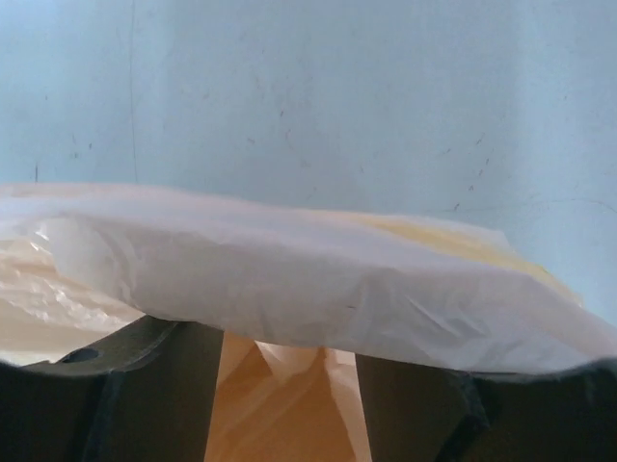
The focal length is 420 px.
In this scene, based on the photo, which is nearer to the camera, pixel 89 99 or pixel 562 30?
pixel 562 30

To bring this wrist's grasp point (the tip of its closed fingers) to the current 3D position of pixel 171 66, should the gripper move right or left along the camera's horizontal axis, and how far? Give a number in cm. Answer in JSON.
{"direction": "left", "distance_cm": 12.8}

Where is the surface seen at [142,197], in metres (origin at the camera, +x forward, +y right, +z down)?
(0.394, -0.161, -0.032)

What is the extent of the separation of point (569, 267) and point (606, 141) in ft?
0.355

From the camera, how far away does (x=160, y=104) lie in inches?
15.88

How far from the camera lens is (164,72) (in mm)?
403

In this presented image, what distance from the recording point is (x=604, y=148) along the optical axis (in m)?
0.352

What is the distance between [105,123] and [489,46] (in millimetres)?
369

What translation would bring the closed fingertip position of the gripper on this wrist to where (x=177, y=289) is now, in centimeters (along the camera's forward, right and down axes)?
(-4.3, -2.6, -0.2)

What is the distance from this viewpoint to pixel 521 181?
360 mm

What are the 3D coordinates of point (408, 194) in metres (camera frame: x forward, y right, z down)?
(0.371, 0.088, -0.032)

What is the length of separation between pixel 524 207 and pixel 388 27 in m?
0.199

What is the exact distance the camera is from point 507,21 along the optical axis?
0.363 m

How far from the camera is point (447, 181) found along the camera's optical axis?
36.7 centimetres

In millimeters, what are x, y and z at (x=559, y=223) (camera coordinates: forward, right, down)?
(355, 210, -6)

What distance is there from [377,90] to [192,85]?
0.581 feet

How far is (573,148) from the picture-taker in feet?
1.164

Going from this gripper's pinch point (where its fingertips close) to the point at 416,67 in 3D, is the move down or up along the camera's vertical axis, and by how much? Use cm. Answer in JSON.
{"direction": "up", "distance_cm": 16.2}

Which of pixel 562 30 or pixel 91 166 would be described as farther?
pixel 91 166

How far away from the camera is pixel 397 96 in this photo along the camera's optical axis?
374mm

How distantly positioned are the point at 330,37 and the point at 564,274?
0.291m

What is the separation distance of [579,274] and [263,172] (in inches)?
11.24

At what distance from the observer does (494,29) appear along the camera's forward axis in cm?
36.4

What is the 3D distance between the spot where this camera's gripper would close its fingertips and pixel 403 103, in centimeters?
27.5
